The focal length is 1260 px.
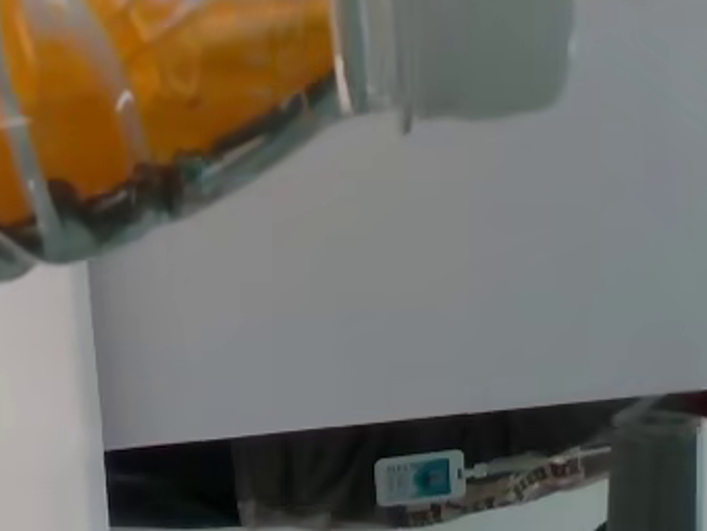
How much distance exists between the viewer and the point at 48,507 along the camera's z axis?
0.611m

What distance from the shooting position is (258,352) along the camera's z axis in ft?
2.657

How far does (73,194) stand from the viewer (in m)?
0.131

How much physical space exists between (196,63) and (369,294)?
2.247ft

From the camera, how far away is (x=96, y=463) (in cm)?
73.5

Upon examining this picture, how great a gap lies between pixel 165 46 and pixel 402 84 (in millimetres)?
28

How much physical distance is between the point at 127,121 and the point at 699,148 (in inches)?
28.86

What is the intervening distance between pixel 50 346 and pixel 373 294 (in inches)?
9.34

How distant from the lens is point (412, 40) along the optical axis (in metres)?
0.137

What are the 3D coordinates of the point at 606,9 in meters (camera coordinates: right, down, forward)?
(0.161, -0.164, 0.817)

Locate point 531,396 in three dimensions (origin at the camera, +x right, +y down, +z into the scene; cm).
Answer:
(11.4, 8.4, 81.5)

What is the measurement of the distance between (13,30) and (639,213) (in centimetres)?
72.8

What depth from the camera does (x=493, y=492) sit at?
157.8 centimetres

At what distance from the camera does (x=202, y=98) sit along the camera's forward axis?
5.15 inches

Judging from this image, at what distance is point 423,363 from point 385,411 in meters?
0.039

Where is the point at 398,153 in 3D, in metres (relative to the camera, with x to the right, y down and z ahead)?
(0.029, -0.072, 0.813)

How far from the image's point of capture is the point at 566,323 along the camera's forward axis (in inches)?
32.05

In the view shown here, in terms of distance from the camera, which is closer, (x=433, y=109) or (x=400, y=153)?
(x=433, y=109)

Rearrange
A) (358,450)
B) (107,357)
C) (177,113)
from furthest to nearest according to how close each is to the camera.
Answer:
(358,450) → (107,357) → (177,113)

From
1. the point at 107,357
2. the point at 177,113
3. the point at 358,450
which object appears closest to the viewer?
the point at 177,113

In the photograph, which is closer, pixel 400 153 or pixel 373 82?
pixel 373 82

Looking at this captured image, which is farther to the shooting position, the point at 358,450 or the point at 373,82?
the point at 358,450

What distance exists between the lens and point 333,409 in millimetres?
812
